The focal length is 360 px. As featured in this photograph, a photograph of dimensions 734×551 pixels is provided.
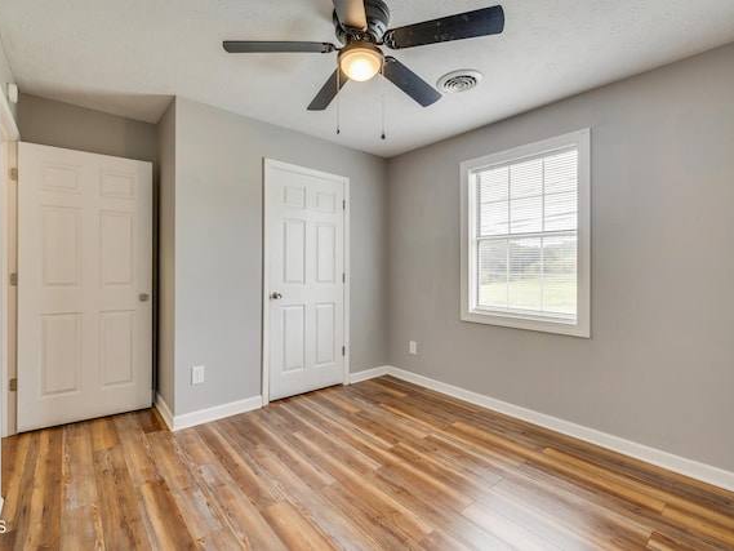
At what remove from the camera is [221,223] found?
2862mm

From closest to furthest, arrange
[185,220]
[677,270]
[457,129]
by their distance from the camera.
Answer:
[677,270] → [185,220] → [457,129]

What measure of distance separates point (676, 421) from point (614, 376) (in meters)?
0.37

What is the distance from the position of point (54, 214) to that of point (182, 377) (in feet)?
5.04

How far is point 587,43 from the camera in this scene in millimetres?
2061

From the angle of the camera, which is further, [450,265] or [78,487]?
[450,265]

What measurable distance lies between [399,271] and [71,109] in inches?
127

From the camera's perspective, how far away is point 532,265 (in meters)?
2.98

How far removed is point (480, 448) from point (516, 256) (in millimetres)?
1533

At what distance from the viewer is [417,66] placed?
2291 mm

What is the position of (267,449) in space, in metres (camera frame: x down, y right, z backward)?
(1.17, -0.67, -2.39)

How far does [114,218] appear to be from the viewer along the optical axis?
2.82 metres

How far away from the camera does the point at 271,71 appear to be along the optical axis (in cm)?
231

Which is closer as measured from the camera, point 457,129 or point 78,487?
point 78,487

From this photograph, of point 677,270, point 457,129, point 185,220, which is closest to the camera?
point 677,270

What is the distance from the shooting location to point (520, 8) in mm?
1788

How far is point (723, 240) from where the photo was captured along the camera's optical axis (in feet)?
6.92

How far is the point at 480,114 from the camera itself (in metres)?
2.97

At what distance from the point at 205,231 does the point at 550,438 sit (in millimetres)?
2986

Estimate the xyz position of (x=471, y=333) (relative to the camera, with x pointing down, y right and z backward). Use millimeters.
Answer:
(529, 944, -3332)

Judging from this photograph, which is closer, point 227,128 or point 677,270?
point 677,270

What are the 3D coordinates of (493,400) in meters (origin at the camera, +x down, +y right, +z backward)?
(1.07, 1.07, -3.14)

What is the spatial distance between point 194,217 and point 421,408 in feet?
7.99
